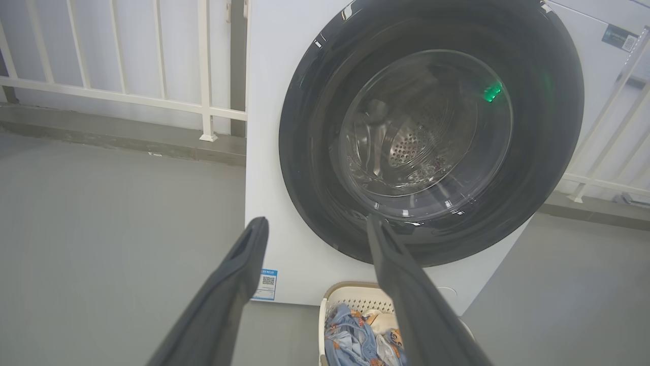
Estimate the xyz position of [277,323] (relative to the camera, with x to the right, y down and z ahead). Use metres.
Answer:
(-0.107, 0.345, 0.582)

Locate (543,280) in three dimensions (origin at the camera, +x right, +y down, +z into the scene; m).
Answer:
(0.788, 0.379, 0.870)

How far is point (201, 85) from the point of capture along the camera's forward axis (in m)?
1.075

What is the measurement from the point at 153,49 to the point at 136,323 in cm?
99.3

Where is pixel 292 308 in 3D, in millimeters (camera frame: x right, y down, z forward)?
(-77, 330, 623)

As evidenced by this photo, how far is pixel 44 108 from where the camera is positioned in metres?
1.124

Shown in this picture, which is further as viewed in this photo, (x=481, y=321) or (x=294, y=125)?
(x=481, y=321)

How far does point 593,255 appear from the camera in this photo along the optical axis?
104.3 centimetres

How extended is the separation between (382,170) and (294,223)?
0.200 metres

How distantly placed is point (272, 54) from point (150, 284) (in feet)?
2.040

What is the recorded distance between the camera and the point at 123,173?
100.7cm

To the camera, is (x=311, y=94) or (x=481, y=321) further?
(x=481, y=321)

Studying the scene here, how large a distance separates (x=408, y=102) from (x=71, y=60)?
133.3 centimetres

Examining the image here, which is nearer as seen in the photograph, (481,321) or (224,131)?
(481,321)

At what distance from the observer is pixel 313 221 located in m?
0.456

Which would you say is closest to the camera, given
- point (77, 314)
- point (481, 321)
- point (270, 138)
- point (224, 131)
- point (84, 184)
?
point (270, 138)

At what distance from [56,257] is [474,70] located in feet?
3.362

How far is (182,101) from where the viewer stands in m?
1.106

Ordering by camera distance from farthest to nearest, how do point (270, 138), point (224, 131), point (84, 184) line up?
point (224, 131) → point (84, 184) → point (270, 138)

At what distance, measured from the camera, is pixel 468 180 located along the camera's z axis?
1.607 feet

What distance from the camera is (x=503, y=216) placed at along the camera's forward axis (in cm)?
45.5

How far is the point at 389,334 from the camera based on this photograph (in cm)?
50.1

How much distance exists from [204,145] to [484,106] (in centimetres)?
108.2
